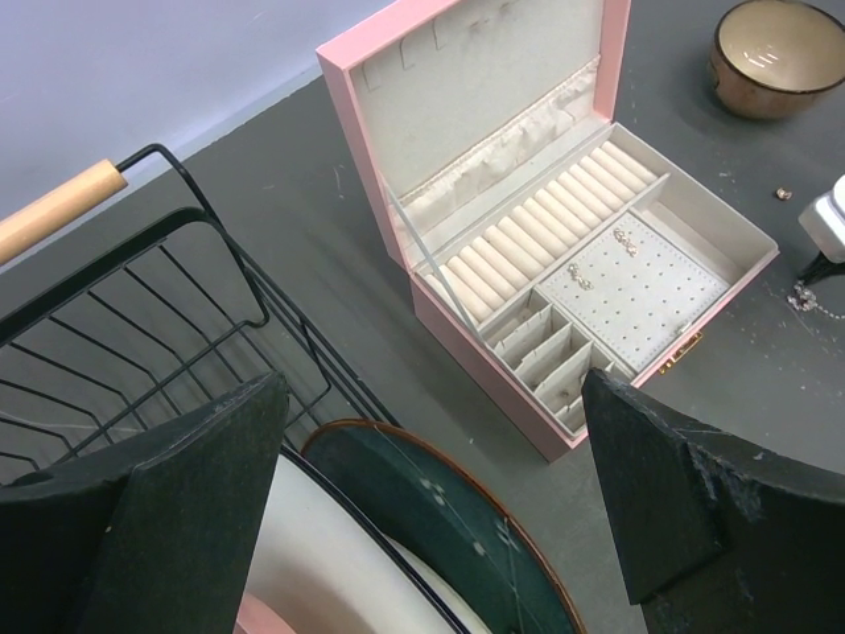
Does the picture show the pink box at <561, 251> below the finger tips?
no
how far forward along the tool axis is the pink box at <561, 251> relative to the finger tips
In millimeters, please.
221 mm
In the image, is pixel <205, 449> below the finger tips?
yes
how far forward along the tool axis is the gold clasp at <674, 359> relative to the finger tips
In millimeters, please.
149 mm
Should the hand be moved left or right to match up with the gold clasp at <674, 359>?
right
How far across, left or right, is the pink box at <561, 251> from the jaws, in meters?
0.101 m right
